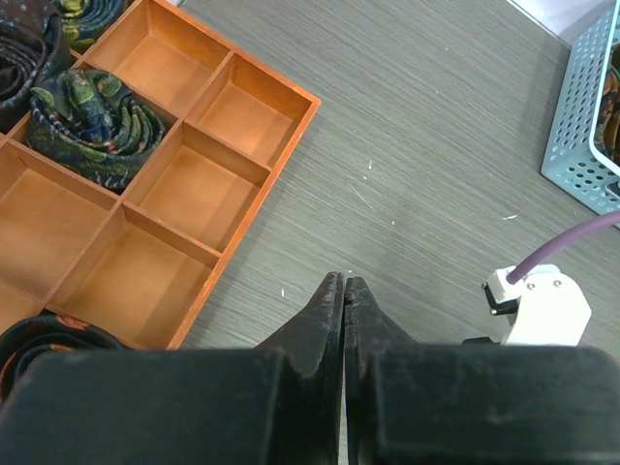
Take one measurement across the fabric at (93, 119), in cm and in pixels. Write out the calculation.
Actual size ≈ 7.5 cm
Edge pixels: (68, 167), (117, 78)
Size in pixels = √((117 − 68)² + (167 − 78)²) = 102 px
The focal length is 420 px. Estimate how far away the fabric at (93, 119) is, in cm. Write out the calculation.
Depth = focal length × actual size ÷ size in pixels = 420 × 7.5 ÷ 102 = 30.9 cm
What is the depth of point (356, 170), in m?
0.439
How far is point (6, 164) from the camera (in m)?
0.298
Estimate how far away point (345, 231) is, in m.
0.416
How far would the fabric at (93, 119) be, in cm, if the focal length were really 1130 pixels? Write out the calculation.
Depth = focal length × actual size ÷ size in pixels = 1130 × 7.5 ÷ 102 = 83.1 cm
